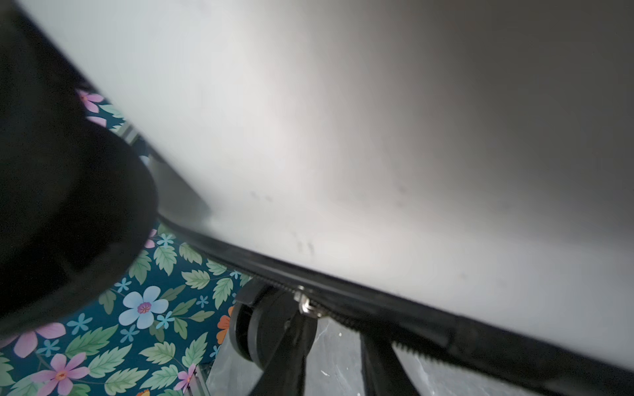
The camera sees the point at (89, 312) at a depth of 0.470 m.
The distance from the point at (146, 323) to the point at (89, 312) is 0.106 m.
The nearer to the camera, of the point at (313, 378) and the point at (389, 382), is the point at (389, 382).
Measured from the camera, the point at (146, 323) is 0.527 m away.
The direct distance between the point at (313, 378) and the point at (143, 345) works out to 0.466 m.
